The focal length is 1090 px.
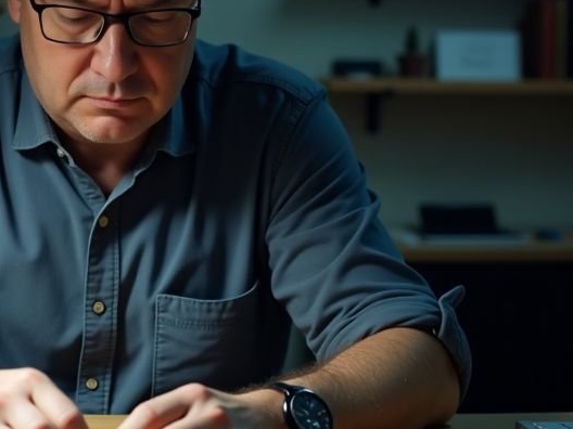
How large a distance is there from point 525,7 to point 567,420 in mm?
2498

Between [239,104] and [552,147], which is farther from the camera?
[552,147]

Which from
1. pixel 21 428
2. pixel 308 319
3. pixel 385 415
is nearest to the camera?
pixel 21 428

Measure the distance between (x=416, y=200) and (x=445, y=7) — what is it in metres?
0.60

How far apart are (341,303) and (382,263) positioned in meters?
0.07

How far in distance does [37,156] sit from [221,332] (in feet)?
1.10

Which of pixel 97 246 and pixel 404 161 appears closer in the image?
pixel 97 246

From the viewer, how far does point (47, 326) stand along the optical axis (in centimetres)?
138

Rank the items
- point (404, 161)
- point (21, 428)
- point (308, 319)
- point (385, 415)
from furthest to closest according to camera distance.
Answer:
1. point (404, 161)
2. point (308, 319)
3. point (385, 415)
4. point (21, 428)

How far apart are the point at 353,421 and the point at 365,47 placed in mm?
2487

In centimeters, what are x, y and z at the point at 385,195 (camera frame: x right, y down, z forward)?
(30, -6, 347)

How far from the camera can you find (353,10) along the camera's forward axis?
134 inches

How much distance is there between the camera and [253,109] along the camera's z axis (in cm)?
148

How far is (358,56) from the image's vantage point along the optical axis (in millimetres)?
3415

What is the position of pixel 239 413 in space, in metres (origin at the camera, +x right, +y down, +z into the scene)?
(-0.04, 0.17, 0.93)

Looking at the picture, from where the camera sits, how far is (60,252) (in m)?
1.40

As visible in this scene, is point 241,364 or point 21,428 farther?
point 241,364

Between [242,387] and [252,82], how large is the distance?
0.41 m

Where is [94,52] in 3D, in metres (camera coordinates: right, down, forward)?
(-0.22, -0.19, 1.25)

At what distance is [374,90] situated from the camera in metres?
3.18

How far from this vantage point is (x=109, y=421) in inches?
43.5

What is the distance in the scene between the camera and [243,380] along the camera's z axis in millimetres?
1459

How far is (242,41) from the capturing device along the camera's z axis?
3.36 meters
